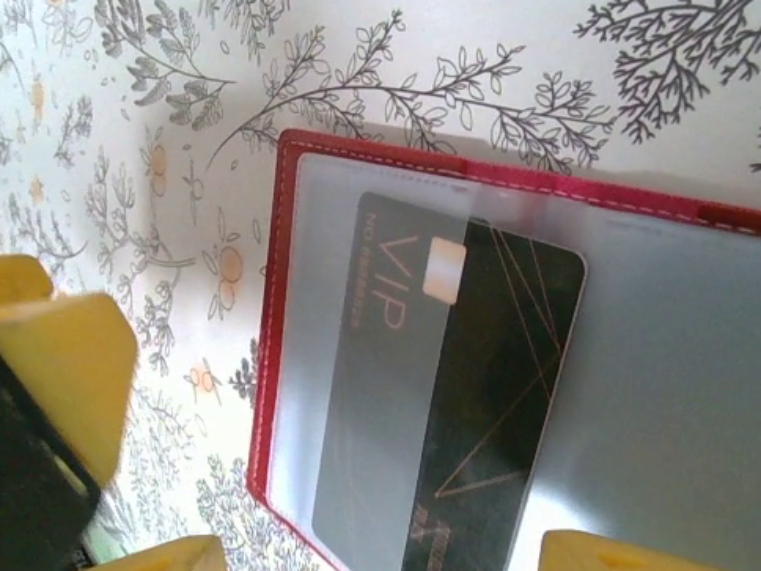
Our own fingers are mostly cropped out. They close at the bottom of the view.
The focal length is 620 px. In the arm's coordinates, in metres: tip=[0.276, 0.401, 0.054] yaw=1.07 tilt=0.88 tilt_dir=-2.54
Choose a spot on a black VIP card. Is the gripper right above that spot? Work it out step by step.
Black VIP card: at (453, 453)
Going straight down, the gripper lands at: (505, 505)
Gap right in the picture ≈ -0.012 m
Gap up in the picture ≈ 0.007 m
Picture right, in the arm's axes = (cos(yaw), sin(yaw)) = (cos(1.07), sin(1.07)) = (0.480, 0.877)
Picture up, in the arm's axes = (-sin(yaw), cos(yaw)) = (-0.877, 0.480)
Move = gap right · picture right + gap up · picture up = -0.012 · (0.480, 0.877) + 0.007 · (-0.877, 0.480) = (-0.012, -0.007) m
Goal = tip + move = (0.276, 0.401) + (-0.012, -0.007) = (0.264, 0.394) m
Length of the move = √((-0.012)² + (-0.007)²) = 0.014 m
Lined up (within 0.02 m)? 0.014 < 0.02, so yes
